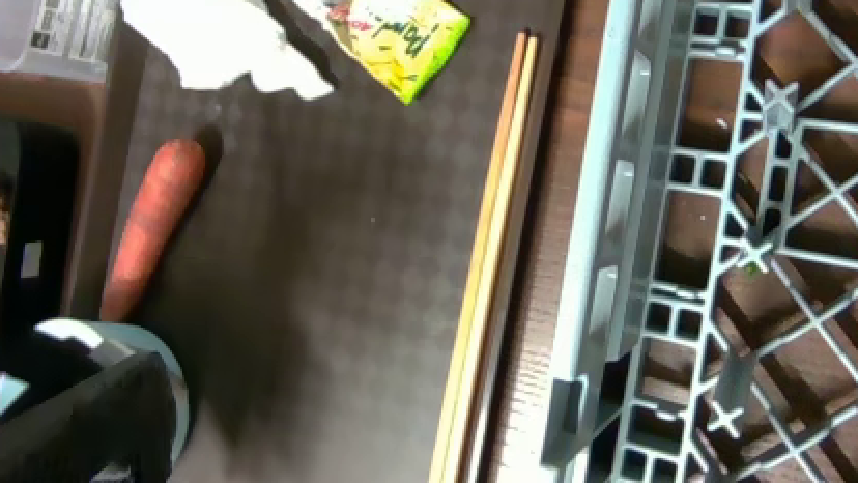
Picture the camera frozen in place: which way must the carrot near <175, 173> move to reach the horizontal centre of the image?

right

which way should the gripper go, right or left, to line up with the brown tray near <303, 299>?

left

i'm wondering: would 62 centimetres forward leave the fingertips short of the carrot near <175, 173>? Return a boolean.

False

